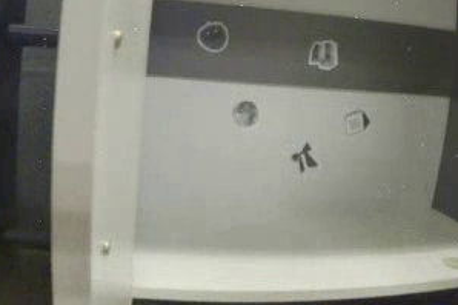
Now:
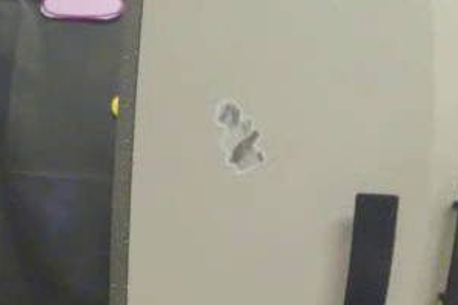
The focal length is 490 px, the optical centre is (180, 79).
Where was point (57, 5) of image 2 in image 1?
out of view
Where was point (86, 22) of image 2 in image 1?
out of view
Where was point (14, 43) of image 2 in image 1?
out of view
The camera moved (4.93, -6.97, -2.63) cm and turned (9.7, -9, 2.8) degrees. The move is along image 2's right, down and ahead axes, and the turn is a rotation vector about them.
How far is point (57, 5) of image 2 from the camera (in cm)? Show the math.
Same point in image 1: out of view, so can't triangulate
Depth ≈ 102.3 cm
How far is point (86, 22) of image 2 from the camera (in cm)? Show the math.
Same point in image 1: out of view, so can't triangulate
Depth ≈ 101.7 cm
